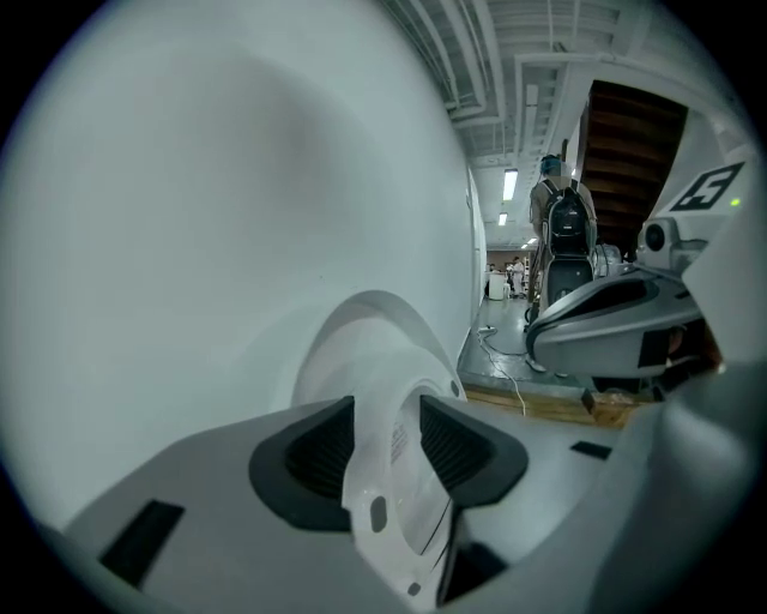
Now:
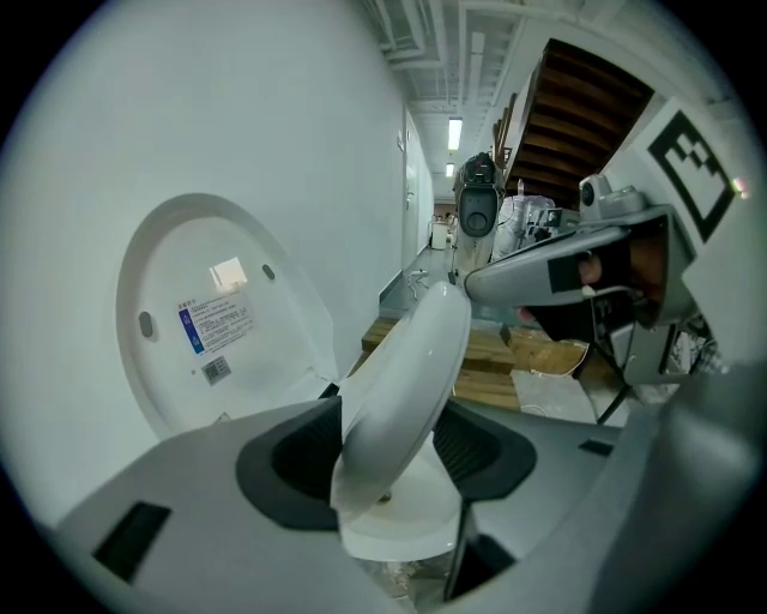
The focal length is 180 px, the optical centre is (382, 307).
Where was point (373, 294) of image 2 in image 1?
[452, 359]
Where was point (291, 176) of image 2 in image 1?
[414, 252]
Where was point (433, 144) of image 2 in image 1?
[487, 196]
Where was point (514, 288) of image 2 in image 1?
moved
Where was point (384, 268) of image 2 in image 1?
[460, 329]
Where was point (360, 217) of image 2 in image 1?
[450, 284]
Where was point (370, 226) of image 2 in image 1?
[455, 290]
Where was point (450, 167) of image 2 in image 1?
[502, 216]
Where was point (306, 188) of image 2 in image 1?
[423, 263]
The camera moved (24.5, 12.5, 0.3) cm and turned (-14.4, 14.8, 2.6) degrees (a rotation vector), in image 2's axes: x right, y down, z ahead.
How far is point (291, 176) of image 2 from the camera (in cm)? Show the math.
Same point in image 1: (414, 252)
Lens distortion: too large to triangulate
Estimated depth ~ 46.4 cm
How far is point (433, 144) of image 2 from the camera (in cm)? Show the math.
Same point in image 1: (487, 196)
Lens distortion: too large to triangulate
Estimated depth ~ 268.8 cm
